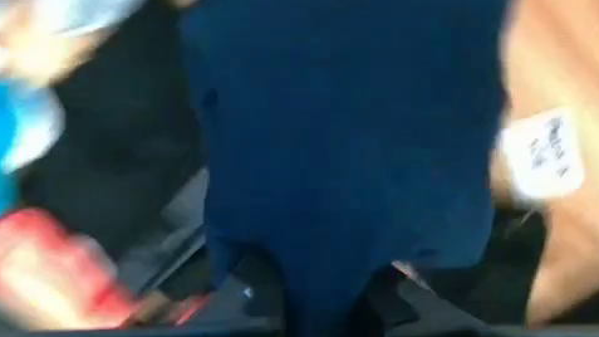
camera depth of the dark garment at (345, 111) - 4in
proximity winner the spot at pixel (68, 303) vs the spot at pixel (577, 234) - The spot at pixel (577, 234)
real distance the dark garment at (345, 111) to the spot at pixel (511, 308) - 9in
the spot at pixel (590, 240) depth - 10in
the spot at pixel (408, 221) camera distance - 4in
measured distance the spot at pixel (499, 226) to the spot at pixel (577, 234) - 2in
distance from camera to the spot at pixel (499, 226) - 10in
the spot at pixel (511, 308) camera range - 10in
